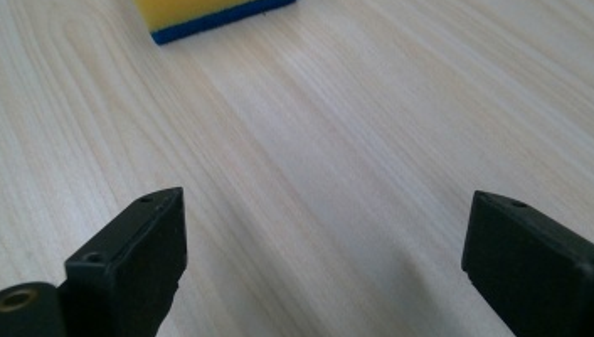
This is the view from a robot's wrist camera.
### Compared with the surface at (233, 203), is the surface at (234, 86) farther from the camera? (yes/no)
Yes.

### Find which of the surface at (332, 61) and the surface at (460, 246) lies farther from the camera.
The surface at (332, 61).

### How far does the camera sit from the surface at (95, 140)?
145mm.

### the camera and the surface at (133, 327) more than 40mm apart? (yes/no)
Yes.

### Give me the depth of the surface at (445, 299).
119mm.

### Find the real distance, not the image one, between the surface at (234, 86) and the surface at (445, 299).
113mm.

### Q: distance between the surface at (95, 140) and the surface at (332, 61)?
103mm.

